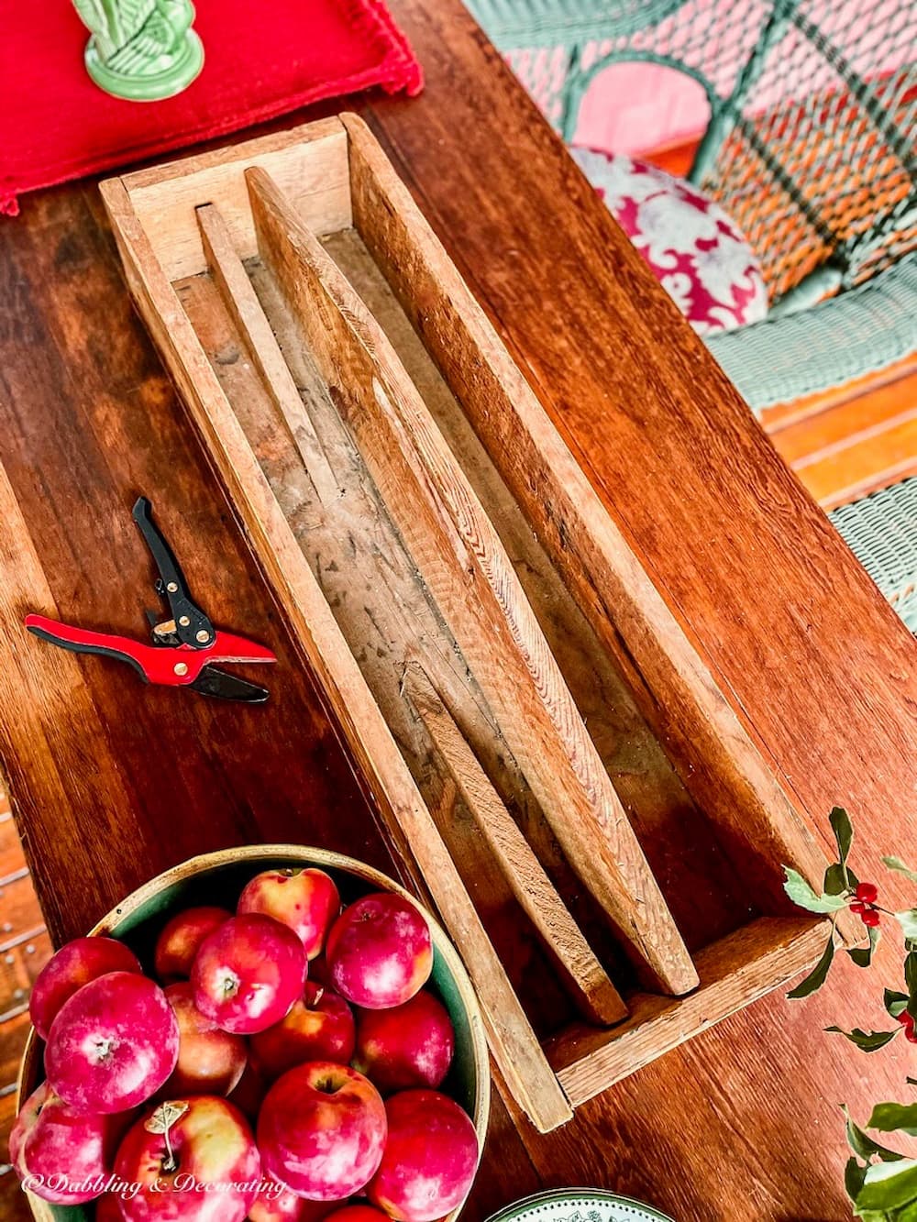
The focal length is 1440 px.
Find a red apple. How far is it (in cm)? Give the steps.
Position in the image: (113, 1044)
Edges: (71, 1104), (154, 982)
Size in pixels = sqrt((154 - 71)^2 + (1104 - 982)^2) = 148 px
Actual size ≈ 8.4 cm
Distance from the camera = focal length * actual size / size in pixels = 1440 * 8.4 / 148 = 81.7 cm
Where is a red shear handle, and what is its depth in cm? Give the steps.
Position in the image: (150, 656)
Edges: (28, 630), (275, 659)
Size in pixels = sqrt((275 - 28)^2 + (659 - 630)^2) = 249 px
Actual size ≈ 19.3 cm
Distance from the camera = focal length * actual size / size in pixels = 1440 * 19.3 / 249 = 111.6 cm
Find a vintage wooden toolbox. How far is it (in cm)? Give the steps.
Position in the image: (469, 613)
Edges: (220, 151), (697, 1031)
Size in pixels = sqrt((697 - 220)^2 + (1031 - 151)^2) = 1001 px
Actual size ≈ 77.2 cm
Distance from the camera = focal length * actual size / size in pixels = 1440 * 77.2 / 1001 = 111.1 cm
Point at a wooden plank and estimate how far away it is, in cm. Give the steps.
Position in the image: (337, 672)
Edges: (103, 188), (550, 1127)
Size in pixels = sqrt((550 - 103)^2 + (1127 - 188)^2) = 1040 px
Actual size ≈ 75.2 cm
Distance from the camera = focal length * actual size / size in pixels = 1440 * 75.2 / 1040 = 104.1 cm
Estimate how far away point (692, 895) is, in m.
1.076
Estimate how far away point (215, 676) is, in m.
1.117
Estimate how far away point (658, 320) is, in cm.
128.1
